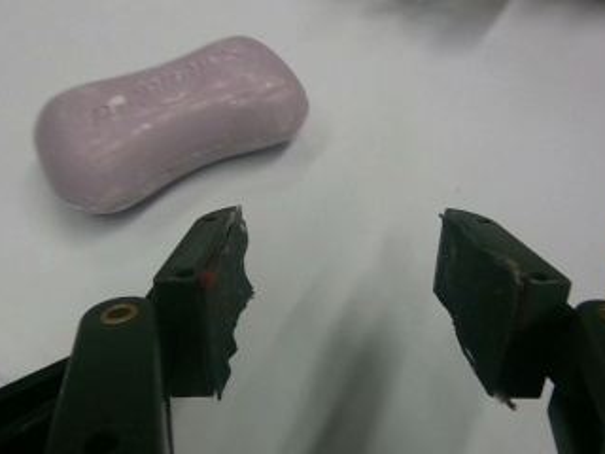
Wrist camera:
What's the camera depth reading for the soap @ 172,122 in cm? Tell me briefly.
Close to 13.3 cm.

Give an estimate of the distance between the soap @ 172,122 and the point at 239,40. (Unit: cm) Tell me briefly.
Looks like 4.6 cm.

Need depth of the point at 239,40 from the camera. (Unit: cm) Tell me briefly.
About 15.4 cm.

